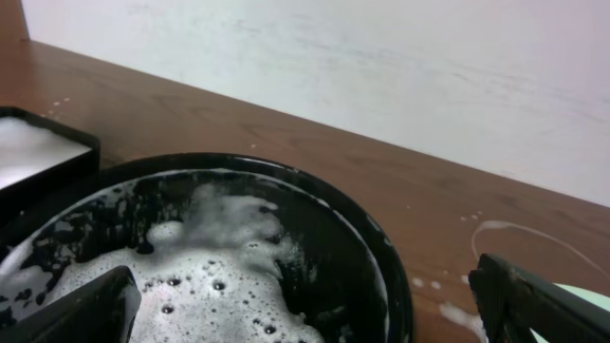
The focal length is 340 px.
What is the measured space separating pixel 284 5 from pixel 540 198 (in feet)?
1.69

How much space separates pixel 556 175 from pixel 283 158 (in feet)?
1.44

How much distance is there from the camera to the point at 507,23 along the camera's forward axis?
489 mm

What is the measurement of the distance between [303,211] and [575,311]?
341 mm

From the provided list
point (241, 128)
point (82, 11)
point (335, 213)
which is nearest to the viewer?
point (335, 213)

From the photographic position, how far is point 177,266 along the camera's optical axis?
1.021ft

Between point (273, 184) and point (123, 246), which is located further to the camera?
point (273, 184)

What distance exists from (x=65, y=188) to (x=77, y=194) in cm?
1.7

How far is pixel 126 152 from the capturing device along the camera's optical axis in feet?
1.51

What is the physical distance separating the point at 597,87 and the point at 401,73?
0.883ft

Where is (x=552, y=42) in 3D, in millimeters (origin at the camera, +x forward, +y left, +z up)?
(484, -348, 182)

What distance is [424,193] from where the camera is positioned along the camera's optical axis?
0.49m

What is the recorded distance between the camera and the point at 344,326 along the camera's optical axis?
11.12 inches

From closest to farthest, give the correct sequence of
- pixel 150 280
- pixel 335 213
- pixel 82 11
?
pixel 150 280 < pixel 335 213 < pixel 82 11

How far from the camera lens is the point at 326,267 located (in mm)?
334

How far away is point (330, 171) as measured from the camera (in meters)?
0.50

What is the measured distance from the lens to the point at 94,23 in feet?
2.44

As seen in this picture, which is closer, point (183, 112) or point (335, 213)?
point (335, 213)

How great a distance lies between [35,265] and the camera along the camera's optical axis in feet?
0.93

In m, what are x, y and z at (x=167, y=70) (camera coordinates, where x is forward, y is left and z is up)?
(0.719, 0.294, 0.217)

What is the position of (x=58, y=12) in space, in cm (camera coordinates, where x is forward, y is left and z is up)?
(76.8, 57.6, 37.3)

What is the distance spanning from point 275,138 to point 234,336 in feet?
1.16

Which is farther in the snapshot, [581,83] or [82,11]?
[82,11]
